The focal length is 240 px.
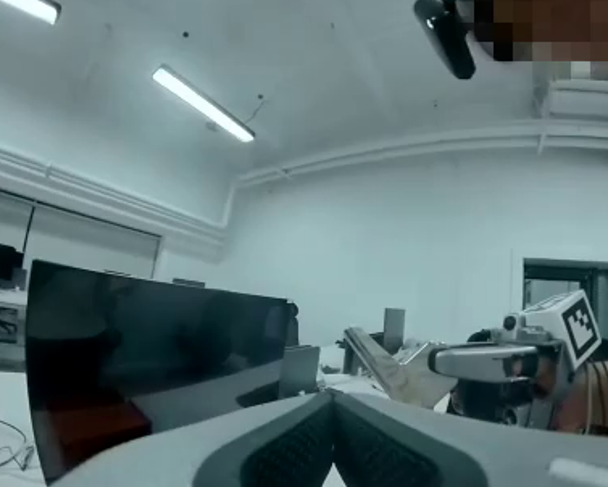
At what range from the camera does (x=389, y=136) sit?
2461 mm

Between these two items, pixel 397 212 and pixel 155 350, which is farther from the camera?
pixel 397 212

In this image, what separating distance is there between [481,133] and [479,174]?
49.2cm

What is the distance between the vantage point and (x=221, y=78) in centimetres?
259.5

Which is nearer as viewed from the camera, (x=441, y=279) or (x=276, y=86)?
(x=441, y=279)

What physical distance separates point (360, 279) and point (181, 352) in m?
2.383

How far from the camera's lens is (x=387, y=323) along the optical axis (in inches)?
61.48

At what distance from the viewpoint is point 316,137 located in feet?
11.182

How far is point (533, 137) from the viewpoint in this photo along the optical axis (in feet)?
5.301

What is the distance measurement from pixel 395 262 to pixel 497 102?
2141 mm

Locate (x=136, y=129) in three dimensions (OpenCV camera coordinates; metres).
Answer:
(-2.385, -1.652, 3.061)

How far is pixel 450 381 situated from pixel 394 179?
9.384ft

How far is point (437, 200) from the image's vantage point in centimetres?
236.2

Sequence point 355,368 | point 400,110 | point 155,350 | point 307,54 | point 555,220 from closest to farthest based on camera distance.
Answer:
point 155,350
point 355,368
point 555,220
point 307,54
point 400,110

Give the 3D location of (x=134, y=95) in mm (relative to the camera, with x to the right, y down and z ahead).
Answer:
(-2218, -1958, 2694)

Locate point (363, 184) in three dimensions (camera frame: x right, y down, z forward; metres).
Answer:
(0.732, -0.747, 2.968)

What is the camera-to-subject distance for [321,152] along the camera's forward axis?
116.13 inches

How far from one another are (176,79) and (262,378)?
2.500 m

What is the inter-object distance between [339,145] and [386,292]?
2132 mm

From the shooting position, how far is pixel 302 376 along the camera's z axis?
98.2cm

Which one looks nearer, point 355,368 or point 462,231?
point 355,368

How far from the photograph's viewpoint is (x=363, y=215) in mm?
2850

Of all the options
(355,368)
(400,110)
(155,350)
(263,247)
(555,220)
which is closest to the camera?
(155,350)
